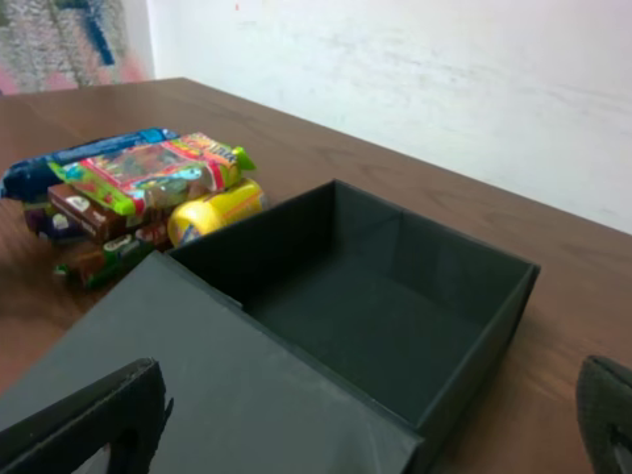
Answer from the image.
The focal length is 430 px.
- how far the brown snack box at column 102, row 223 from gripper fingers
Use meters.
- 0.329 m.
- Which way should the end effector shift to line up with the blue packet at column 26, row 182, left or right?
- Left.
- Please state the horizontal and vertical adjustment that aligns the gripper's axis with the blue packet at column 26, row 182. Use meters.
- Left by 0.306 m, then down by 0.044 m.
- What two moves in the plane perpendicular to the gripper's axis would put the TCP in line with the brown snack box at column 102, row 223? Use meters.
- Left by 0.213 m, then down by 0.062 m.
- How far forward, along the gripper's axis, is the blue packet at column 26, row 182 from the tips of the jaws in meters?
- 0.294 m.
